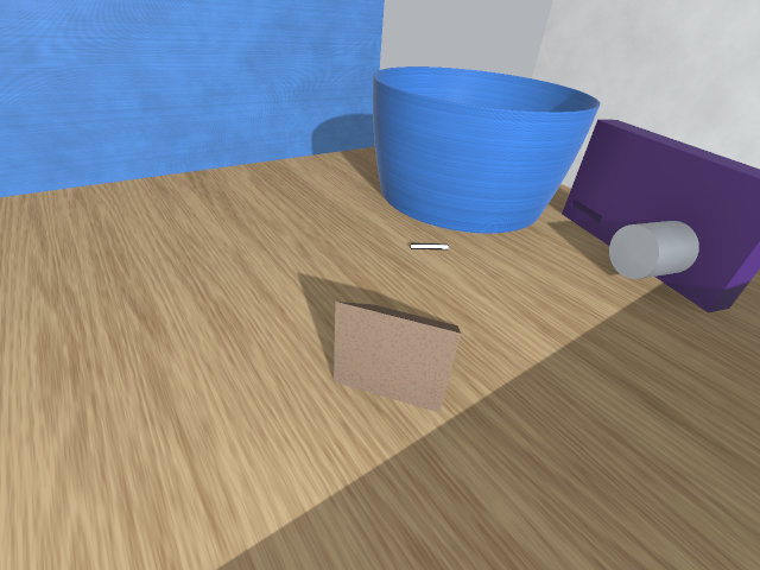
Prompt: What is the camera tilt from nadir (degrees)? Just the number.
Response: 54

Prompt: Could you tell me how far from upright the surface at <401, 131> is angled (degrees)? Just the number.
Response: 6

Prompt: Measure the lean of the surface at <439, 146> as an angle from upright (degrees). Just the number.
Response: 6

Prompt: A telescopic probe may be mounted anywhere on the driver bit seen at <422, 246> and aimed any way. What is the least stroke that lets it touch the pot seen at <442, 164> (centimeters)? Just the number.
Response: 3.8

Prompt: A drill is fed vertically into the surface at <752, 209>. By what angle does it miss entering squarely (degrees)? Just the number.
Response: 90

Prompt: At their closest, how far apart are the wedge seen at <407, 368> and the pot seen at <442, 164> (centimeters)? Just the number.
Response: 14.6

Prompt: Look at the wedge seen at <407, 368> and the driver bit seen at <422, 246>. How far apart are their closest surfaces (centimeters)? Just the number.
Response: 9.2

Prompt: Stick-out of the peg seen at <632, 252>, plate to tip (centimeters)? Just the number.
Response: 4.5

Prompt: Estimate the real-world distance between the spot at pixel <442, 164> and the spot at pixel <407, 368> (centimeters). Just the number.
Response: 22.3

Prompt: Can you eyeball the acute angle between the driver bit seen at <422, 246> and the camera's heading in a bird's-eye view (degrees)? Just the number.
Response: 82

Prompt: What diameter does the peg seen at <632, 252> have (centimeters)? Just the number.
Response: 4.7

